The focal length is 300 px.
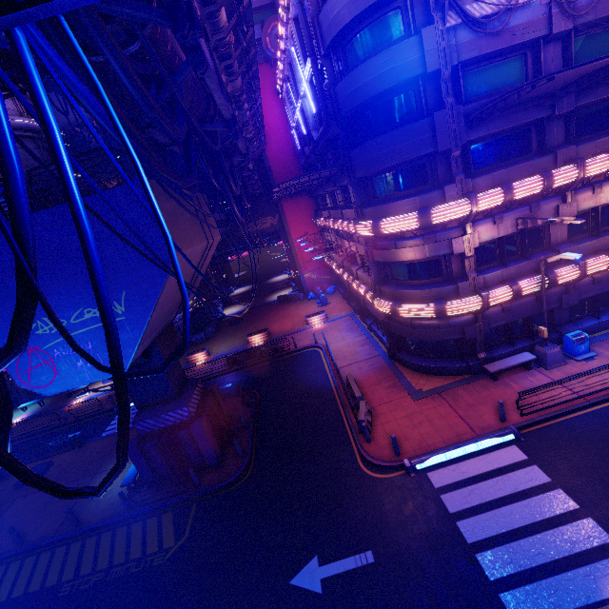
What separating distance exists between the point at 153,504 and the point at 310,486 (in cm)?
795

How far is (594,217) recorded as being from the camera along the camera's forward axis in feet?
51.0

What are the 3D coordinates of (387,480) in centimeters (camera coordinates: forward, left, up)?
(1266, -346, -730)

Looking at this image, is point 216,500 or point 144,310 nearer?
point 144,310

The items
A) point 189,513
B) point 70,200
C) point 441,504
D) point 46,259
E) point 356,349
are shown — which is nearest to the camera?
point 70,200

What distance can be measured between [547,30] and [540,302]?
11.9 m

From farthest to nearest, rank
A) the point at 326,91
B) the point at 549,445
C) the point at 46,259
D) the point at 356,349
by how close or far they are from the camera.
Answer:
the point at 356,349 > the point at 326,91 > the point at 549,445 > the point at 46,259

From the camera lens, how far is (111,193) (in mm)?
9828

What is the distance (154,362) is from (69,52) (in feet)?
46.2

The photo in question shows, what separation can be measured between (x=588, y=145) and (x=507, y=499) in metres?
15.7

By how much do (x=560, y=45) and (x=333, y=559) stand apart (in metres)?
22.5

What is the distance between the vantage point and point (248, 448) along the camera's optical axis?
16.6 meters

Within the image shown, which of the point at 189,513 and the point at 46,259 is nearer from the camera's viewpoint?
the point at 46,259

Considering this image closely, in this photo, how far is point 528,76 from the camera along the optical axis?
13.5 m

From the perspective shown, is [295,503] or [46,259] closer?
[46,259]

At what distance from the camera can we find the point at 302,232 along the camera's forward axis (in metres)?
37.1

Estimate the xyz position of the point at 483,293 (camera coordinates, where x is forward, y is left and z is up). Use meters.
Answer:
(14.72, -8.67, 0.53)

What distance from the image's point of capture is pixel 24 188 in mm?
1696

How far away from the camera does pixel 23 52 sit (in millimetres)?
1486

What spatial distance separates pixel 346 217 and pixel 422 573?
18.8 metres

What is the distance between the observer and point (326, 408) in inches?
712

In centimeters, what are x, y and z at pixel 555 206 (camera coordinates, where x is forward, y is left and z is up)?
(1470, -1210, 475)

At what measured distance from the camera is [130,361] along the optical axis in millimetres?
11484
